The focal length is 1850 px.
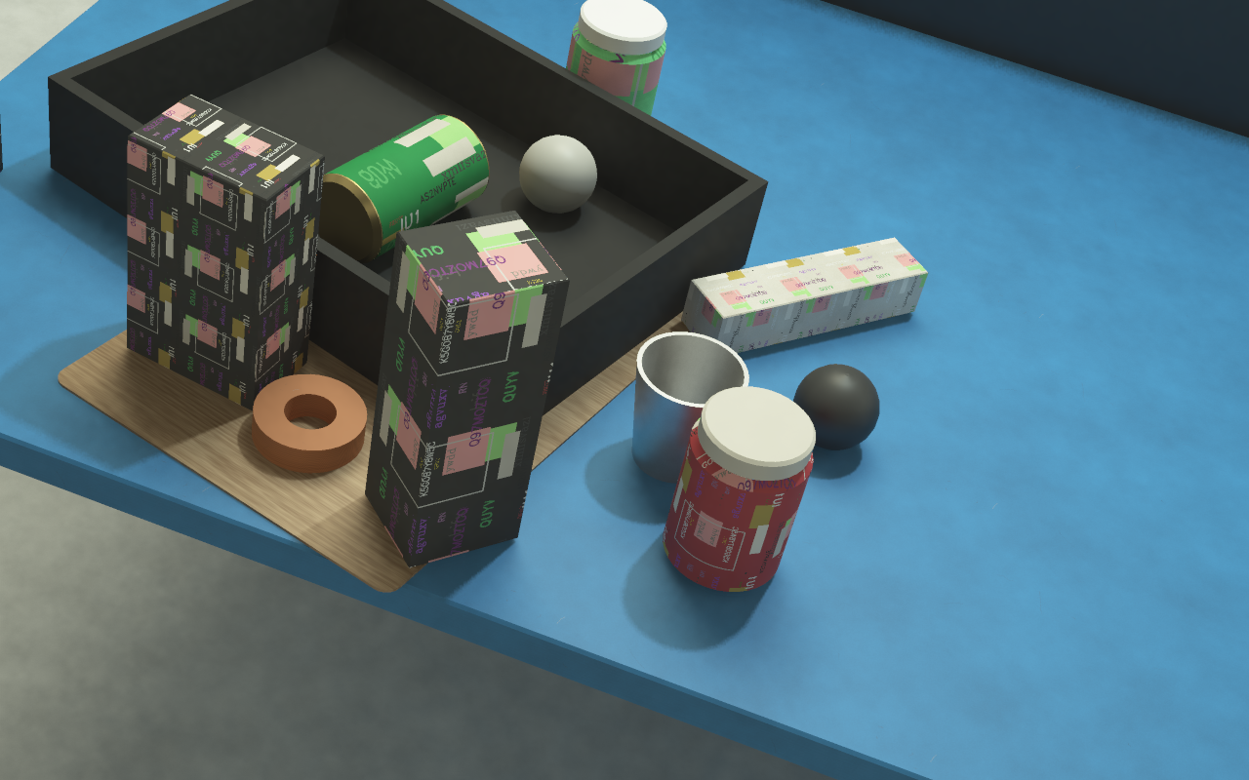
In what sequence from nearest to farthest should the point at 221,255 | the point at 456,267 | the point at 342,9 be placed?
the point at 456,267
the point at 221,255
the point at 342,9

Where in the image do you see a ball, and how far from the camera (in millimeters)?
(557, 174), 1318 millimeters

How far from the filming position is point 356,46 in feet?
4.855

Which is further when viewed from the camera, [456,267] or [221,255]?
[221,255]

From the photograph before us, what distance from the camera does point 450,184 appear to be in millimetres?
1282

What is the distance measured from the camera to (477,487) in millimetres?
1055

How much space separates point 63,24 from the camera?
8.481ft

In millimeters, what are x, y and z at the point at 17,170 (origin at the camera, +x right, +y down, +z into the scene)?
(-425, -154, 1290)

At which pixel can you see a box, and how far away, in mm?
[805,295], 1278 mm

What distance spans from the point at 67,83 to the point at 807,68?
63.9 centimetres

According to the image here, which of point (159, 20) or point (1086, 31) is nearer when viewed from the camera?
point (159, 20)

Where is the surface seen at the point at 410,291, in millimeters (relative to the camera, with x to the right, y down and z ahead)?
(-114, -53, 984)

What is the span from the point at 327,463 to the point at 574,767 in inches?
29.53

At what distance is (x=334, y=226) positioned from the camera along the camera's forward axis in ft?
4.124

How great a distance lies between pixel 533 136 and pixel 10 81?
0.390 metres

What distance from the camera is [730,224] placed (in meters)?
1.291

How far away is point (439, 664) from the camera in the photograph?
184.7cm

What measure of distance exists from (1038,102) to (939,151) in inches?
5.80

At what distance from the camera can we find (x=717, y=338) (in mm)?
1255
